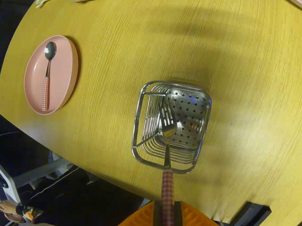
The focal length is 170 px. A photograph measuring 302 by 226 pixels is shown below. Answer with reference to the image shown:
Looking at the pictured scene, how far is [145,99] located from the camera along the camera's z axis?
0.291 metres

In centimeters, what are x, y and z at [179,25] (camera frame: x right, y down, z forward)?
(4.3, -17.4, 26.0)

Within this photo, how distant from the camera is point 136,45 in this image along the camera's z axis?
0.290 metres

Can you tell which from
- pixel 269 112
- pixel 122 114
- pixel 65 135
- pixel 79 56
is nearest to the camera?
pixel 269 112

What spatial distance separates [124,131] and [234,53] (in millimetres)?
240

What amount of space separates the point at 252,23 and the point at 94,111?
34.0 cm

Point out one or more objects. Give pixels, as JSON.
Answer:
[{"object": "fork", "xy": [167, 172]}]

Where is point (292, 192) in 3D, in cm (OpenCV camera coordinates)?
(24.8, 15.3, 19.7)

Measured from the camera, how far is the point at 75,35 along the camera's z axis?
0.342 metres

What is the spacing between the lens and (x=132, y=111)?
0.987ft

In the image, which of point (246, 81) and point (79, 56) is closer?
point (246, 81)

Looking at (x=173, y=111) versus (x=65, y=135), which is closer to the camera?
(x=173, y=111)

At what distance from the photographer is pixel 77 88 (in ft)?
1.128

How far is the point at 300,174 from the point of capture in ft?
0.640

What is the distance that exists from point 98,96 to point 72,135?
0.406 feet

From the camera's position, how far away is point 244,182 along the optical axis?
0.233 m

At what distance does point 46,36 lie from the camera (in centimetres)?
38.2

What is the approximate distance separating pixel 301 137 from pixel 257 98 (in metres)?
0.108
